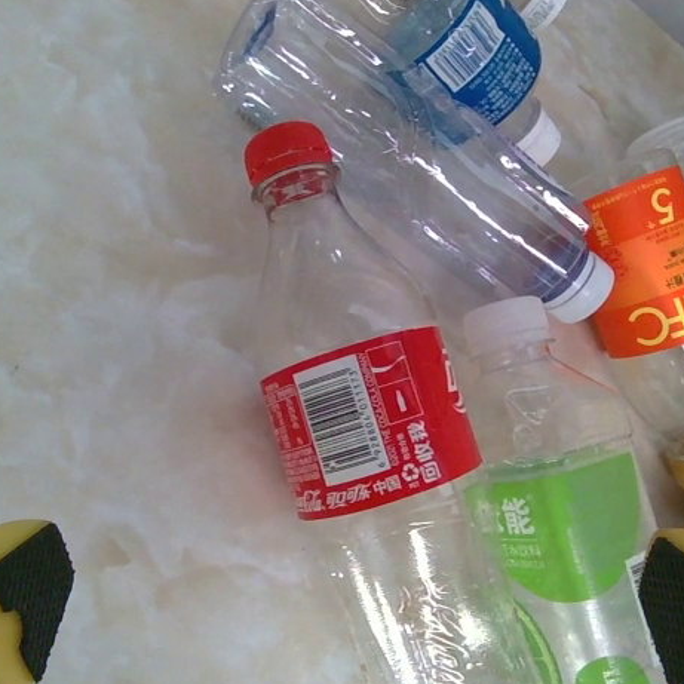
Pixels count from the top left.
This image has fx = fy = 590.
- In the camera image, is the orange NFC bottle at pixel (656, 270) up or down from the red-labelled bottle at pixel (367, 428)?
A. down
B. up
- B
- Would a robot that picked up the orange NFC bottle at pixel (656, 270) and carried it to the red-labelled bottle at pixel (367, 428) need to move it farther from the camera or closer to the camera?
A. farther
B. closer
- B
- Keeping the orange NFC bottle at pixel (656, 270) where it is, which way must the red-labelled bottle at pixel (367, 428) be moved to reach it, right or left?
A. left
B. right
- B
